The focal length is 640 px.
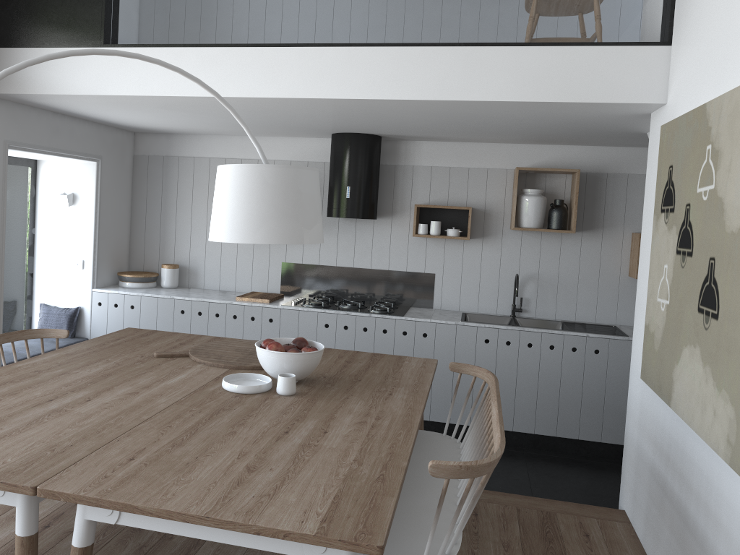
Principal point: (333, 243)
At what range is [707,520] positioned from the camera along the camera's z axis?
2.30 metres

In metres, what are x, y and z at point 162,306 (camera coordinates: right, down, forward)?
(-1.41, 0.53, 5.30)

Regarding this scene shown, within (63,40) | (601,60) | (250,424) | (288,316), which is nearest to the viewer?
(250,424)

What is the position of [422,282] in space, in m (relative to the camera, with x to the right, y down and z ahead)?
(0.75, 0.33, 5.38)

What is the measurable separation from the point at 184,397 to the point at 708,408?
1.92 metres

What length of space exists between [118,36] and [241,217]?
7.31 ft

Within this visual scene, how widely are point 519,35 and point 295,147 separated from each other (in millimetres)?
2580

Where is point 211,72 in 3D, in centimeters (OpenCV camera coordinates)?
(-71, -99, 372)

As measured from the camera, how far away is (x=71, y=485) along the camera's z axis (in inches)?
67.7

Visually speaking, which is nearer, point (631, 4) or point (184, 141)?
point (631, 4)

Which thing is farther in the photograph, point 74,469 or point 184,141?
point 184,141

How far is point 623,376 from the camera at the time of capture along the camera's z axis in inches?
178

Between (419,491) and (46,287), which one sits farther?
(46,287)

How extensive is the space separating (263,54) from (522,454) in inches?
129

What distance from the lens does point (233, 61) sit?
3.68 metres

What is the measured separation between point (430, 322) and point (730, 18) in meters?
2.90

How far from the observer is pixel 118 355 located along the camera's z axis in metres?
3.17

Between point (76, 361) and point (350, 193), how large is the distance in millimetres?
2634

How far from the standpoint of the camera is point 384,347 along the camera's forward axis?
4.90 meters

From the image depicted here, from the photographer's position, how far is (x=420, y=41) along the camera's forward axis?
3.52m

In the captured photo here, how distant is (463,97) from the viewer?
3403 mm

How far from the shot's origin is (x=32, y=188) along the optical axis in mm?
5498

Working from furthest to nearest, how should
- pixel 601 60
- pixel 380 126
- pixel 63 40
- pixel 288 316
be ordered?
pixel 288 316 → pixel 380 126 → pixel 63 40 → pixel 601 60
